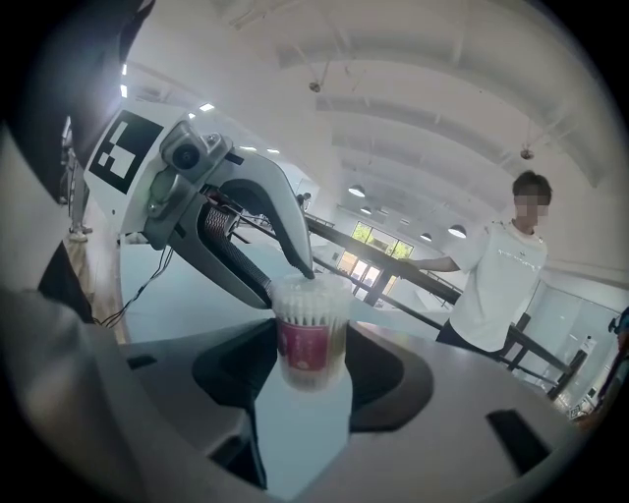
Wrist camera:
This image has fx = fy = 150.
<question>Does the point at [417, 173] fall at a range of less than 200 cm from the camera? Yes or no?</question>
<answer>no</answer>
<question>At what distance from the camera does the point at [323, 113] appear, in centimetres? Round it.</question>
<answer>314</answer>
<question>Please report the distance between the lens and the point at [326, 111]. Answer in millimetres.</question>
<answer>3036</answer>
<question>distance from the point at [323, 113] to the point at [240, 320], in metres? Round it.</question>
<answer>4.75</answer>
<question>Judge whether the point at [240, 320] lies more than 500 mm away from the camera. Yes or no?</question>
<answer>no</answer>
